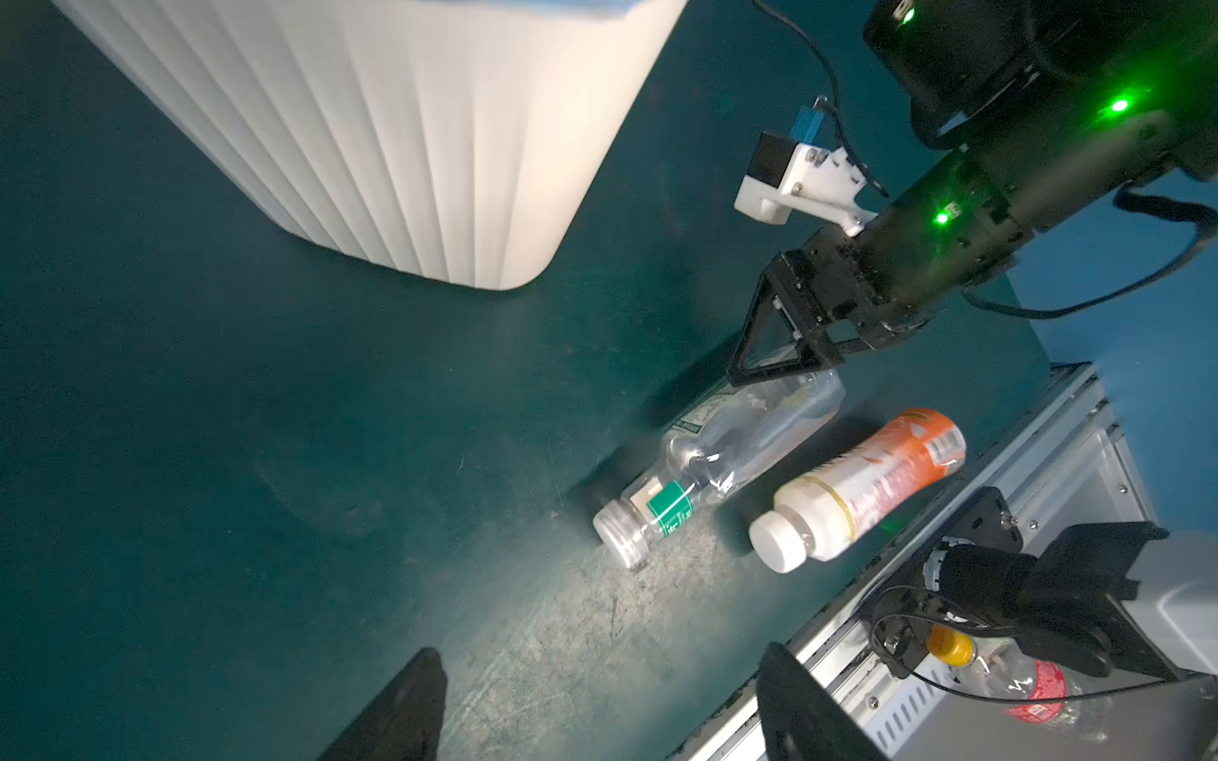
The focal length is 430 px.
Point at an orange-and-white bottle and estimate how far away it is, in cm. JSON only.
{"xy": [831, 505], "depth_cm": 29.2}
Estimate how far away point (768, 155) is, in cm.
26.0
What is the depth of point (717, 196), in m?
0.36
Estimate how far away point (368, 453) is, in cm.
27.5
